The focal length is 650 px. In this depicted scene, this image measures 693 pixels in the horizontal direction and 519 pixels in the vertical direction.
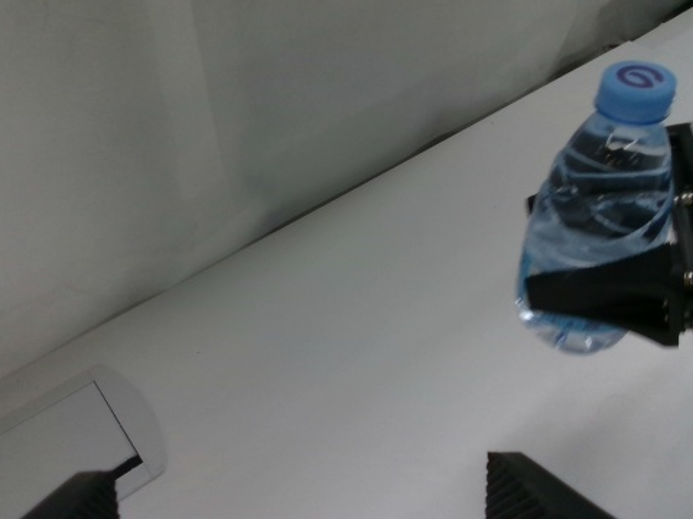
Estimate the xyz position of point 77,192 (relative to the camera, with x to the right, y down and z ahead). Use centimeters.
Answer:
(-19.2, -4.8, 46.3)

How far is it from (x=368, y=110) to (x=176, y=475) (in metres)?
0.361

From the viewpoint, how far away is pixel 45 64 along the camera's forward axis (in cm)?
40.2

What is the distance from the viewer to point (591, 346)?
0.328 m

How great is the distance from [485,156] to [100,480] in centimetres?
57.7

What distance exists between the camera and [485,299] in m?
0.512

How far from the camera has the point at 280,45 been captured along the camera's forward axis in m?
0.503

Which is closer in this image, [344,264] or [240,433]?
[240,433]

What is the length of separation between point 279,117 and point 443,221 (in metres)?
0.169

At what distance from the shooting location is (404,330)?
0.502 metres

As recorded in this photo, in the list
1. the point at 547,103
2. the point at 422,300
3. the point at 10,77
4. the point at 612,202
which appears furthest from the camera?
the point at 547,103

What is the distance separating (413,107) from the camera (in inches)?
25.92

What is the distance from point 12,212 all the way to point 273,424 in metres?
0.231

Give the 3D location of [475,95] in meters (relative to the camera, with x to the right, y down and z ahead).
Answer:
(0.140, -0.178, 0.716)

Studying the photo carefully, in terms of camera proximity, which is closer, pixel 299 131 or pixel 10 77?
pixel 10 77

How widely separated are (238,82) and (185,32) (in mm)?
62

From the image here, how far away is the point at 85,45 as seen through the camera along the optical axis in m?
0.410

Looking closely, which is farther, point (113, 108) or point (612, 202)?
point (113, 108)

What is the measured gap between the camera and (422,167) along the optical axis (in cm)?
63.6

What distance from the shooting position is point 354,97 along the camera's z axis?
592 millimetres

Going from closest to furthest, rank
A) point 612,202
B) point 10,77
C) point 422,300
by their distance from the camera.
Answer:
point 612,202 < point 10,77 < point 422,300

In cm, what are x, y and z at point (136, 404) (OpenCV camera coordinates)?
(-15.8, 10.9, 48.9)

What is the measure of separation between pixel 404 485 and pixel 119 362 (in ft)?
0.814
